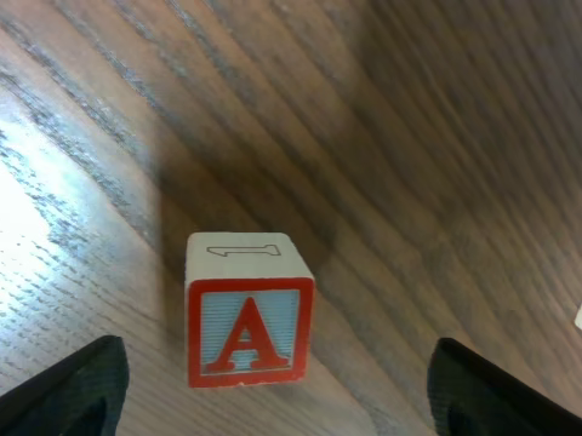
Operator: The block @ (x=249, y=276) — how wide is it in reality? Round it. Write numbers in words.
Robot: Three centimetres.
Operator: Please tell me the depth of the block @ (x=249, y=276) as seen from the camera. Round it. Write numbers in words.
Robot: Nine centimetres.
